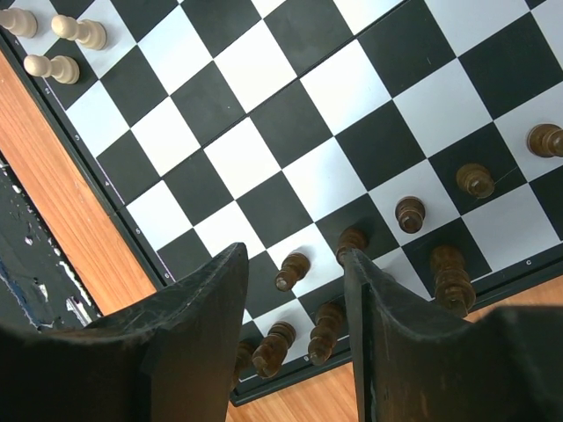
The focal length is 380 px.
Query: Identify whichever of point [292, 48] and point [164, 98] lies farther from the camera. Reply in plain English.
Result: Point [164, 98] is the more distant one.
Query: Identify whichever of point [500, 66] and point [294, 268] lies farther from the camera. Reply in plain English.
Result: Point [294, 268] is the more distant one.
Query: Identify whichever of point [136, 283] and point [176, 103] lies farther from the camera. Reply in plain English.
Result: Point [136, 283] is the more distant one.
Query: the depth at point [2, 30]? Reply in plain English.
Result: I'd say 25.7 cm.
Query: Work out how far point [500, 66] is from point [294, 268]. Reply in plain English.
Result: roughly 14.6 cm
